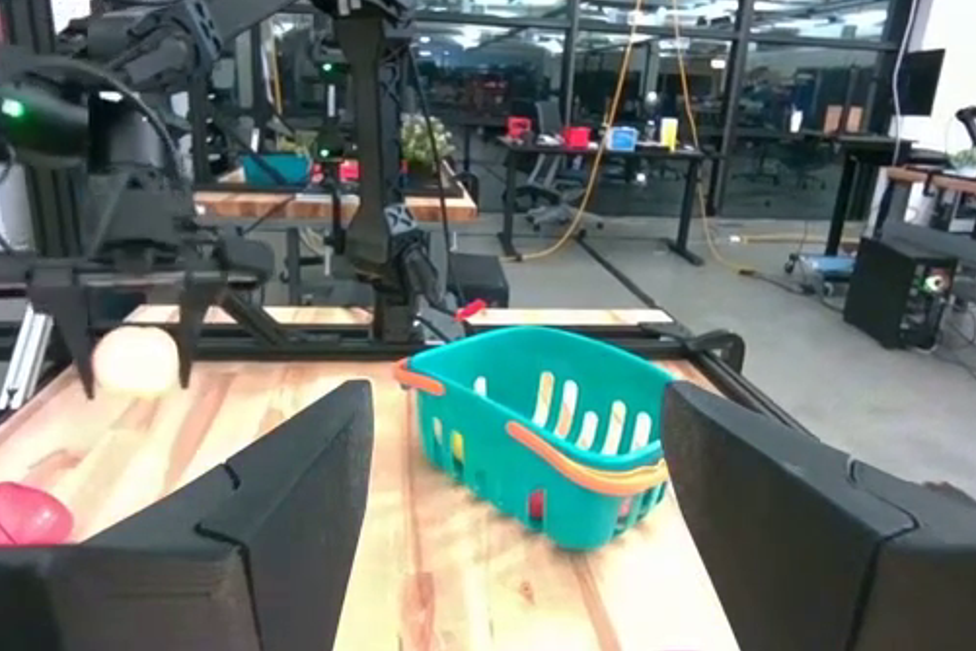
Looking through the wrist camera, the vertical separation between the gripper's forward line and the red ball near <16, 515> is 21 centimetres down.
The fingertips lie closer to one of the pale orange ball near <137, 349> and the basket near <565, 466>: the basket.
The horizontal offset in the image from the tool tip to the red ball near <16, 515> is 30 centimetres left.
Projected onto the approach axis, the distance from the fingertips to the red ball near <16, 515> comes to 22 centimetres.
